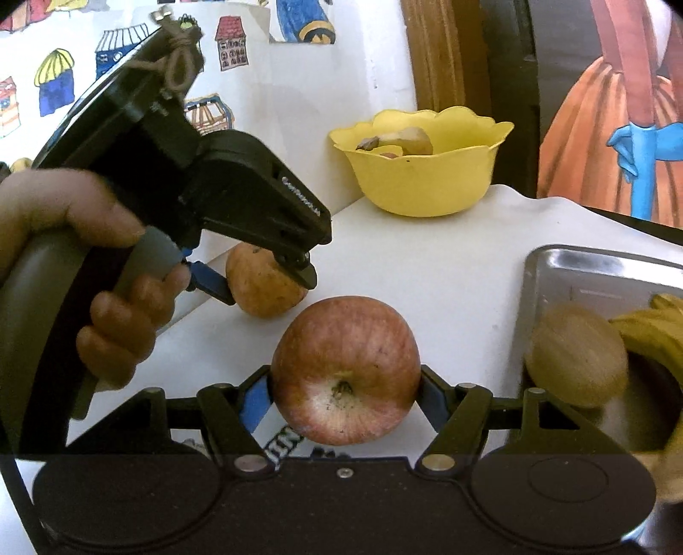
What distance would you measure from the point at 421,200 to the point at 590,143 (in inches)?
19.90

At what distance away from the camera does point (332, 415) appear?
0.376 ft

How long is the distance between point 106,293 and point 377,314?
0.342 feet

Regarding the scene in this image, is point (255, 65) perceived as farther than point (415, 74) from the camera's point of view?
No

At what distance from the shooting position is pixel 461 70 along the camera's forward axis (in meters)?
0.354

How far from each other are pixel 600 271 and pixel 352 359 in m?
0.262

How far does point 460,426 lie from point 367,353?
0.047 m

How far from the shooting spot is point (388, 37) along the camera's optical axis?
0.364 m

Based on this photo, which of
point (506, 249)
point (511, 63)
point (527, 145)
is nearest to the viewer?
point (506, 249)

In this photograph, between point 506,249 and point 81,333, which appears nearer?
point 81,333

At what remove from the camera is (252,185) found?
11.6cm

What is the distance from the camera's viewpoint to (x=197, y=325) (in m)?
0.262

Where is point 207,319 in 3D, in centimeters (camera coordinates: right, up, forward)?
(-12.2, -2.2, 26.7)

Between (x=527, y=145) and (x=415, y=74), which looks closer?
(x=415, y=74)

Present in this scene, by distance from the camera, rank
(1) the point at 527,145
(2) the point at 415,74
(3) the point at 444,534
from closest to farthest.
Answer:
(3) the point at 444,534, (2) the point at 415,74, (1) the point at 527,145

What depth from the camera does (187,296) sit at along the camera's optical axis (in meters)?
0.273

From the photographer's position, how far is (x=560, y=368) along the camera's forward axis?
13.0cm

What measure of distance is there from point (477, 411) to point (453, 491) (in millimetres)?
34

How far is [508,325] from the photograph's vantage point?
208 mm

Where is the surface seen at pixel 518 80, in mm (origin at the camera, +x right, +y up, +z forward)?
(348, 430, 461)

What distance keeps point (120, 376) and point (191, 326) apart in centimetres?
16.8

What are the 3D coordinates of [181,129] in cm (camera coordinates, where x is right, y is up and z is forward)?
(-6.1, 6.1, 9.7)

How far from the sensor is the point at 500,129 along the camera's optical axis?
310 millimetres
